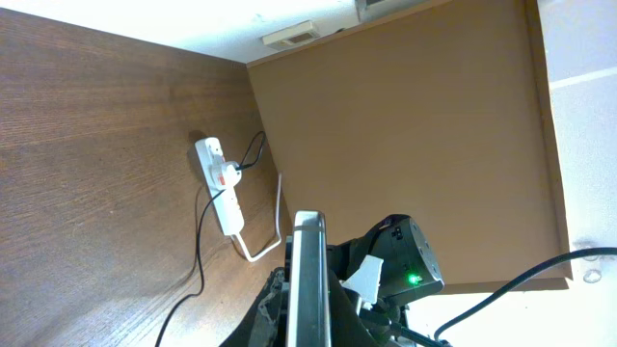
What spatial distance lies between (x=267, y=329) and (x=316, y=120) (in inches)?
36.74

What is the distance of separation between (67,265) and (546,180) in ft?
3.513

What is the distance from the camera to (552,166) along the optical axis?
0.838 meters

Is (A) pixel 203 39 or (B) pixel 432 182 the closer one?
(A) pixel 203 39

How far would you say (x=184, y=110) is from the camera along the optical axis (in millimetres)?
618

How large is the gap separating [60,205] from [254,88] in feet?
2.371

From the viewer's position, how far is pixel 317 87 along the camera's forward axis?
0.949 metres

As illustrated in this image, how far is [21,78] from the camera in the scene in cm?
33.9

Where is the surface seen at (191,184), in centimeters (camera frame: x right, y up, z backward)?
(-22.1, -2.0, -58.8)

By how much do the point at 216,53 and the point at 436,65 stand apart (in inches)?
23.14

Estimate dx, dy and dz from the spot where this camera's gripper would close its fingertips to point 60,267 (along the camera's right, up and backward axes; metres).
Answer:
(-0.269, -0.068, -0.241)

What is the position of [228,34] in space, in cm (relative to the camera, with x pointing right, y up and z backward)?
(-16.7, 28.9, -64.5)

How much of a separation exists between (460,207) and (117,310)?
2.899 ft

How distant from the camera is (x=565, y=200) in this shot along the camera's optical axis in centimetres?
82.7

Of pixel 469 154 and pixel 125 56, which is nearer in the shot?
pixel 125 56

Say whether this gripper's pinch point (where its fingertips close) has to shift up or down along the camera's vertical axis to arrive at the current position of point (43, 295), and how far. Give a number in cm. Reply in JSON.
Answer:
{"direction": "down", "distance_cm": 9.0}

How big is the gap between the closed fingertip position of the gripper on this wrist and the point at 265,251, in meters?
0.754

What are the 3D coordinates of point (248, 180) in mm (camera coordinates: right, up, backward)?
(-159, -17, -824)

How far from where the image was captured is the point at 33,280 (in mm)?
310

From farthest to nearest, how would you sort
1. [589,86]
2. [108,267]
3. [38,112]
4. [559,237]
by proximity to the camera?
[589,86] > [559,237] > [108,267] > [38,112]

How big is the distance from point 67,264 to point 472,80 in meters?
0.950

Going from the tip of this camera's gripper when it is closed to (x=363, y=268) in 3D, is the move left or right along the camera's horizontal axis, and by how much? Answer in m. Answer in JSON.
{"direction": "right", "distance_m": 0.036}

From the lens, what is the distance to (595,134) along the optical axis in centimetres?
198.2

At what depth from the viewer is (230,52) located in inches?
31.08

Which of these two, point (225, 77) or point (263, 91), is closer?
point (225, 77)

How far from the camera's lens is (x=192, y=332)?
1.664 ft

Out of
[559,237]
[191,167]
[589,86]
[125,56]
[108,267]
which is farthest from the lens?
[589,86]
